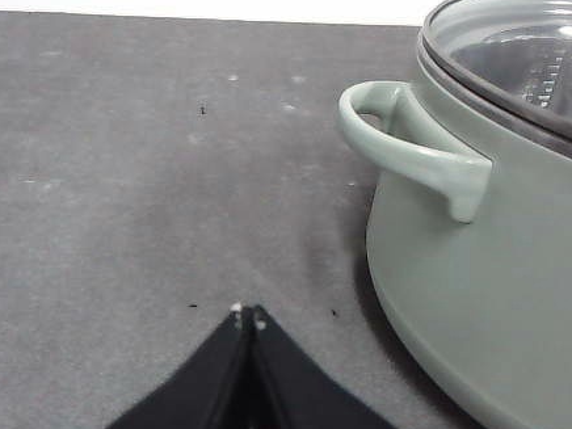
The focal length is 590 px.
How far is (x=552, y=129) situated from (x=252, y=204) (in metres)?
0.227

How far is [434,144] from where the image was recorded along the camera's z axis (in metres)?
0.217

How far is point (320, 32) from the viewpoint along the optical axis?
0.712 metres

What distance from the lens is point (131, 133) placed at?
46.0 cm

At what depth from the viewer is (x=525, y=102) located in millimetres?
196

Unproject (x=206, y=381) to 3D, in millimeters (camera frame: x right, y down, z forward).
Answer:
(-13, 26, 94)

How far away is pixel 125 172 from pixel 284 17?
1.381 feet

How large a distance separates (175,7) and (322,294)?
1.742 ft

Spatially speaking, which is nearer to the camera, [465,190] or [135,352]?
[465,190]

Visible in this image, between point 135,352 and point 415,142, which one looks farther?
point 135,352

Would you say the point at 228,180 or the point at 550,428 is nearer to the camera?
the point at 550,428

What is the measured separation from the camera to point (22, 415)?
0.242 m

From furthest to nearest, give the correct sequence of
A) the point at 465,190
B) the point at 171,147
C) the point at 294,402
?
the point at 171,147, the point at 465,190, the point at 294,402

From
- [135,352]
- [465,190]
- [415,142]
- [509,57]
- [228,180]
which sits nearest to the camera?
[465,190]

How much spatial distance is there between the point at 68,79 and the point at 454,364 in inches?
17.46

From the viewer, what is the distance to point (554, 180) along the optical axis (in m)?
0.188

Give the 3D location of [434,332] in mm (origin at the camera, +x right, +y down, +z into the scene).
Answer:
(61, 48, 249)

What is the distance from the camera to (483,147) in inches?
8.03

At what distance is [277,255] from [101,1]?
1.696 ft

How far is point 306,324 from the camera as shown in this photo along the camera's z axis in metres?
0.299

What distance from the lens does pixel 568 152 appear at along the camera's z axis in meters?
0.182

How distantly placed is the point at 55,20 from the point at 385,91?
569mm

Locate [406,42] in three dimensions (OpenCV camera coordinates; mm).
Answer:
(137, -198, 693)
